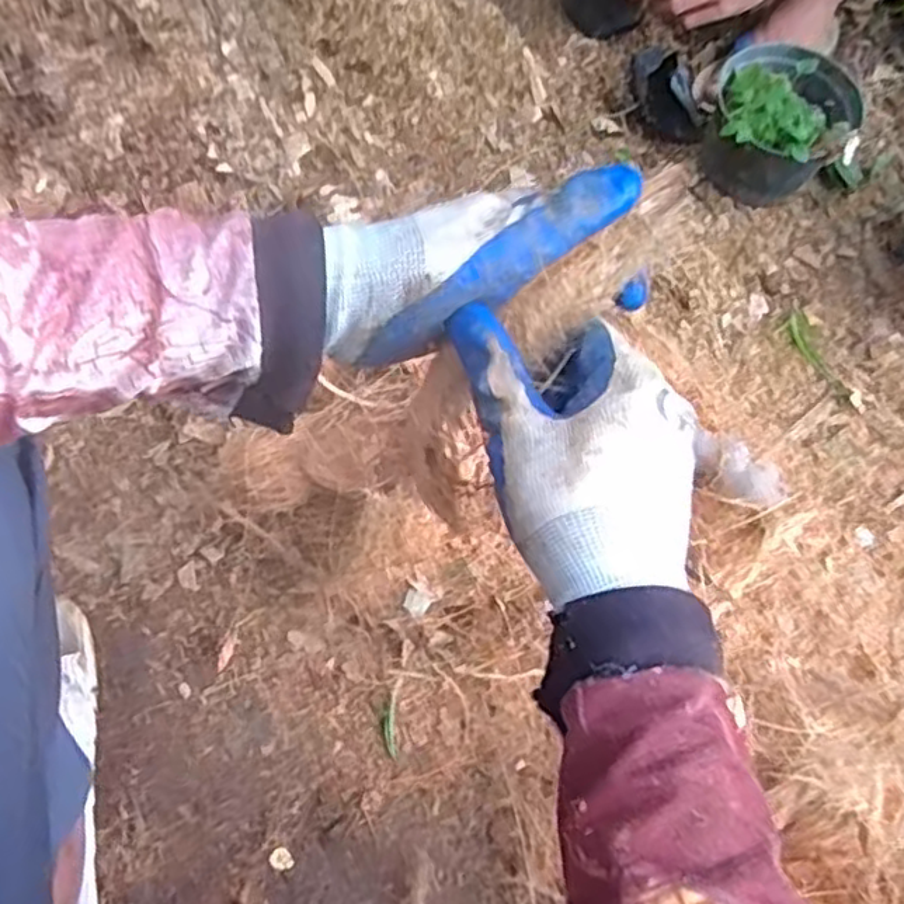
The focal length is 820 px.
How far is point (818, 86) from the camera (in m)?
0.82
